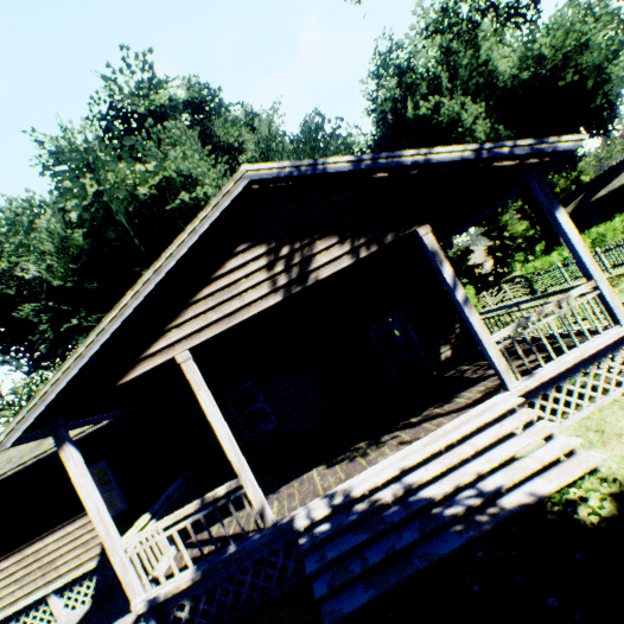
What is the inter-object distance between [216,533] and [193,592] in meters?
1.60

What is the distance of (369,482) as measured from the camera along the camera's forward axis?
6.36m

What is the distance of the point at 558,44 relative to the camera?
90.3 feet

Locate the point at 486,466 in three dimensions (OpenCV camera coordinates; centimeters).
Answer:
(267, 239, 580)

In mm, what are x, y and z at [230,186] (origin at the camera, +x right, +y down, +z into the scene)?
(-1399, -2101, 6531)

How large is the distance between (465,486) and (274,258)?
5346 millimetres

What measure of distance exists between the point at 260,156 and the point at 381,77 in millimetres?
13633

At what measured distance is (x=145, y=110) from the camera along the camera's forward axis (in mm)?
27558

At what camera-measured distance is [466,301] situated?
718 centimetres

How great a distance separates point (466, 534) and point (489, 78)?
41.0 metres

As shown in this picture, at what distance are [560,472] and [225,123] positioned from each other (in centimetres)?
2868

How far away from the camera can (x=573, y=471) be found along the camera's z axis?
5362 millimetres

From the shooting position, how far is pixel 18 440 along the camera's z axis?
19.5ft

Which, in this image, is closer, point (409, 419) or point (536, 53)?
point (409, 419)

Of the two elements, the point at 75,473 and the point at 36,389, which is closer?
the point at 75,473

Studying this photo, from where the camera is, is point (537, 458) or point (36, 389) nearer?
point (537, 458)

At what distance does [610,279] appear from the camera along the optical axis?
17275 millimetres

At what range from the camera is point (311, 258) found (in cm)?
708

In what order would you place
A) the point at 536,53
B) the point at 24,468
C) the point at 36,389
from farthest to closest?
the point at 36,389 > the point at 536,53 > the point at 24,468

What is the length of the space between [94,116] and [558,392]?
30.7m

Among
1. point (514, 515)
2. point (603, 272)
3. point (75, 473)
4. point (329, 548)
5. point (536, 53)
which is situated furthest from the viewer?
point (536, 53)

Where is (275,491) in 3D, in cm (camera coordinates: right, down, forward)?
(-85, 414, 844)

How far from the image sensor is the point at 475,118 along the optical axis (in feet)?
107
